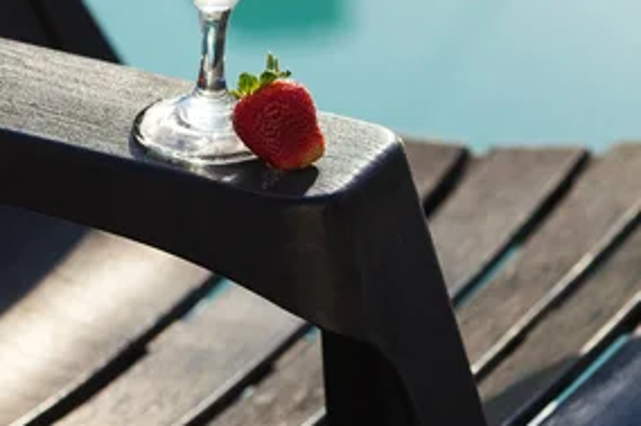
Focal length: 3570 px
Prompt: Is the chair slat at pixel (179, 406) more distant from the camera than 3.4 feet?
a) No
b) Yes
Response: b

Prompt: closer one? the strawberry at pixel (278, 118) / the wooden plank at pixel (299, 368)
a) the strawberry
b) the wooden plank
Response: a

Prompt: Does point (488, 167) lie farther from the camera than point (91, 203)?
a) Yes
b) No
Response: a

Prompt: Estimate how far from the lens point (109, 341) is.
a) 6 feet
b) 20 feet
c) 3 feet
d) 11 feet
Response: a

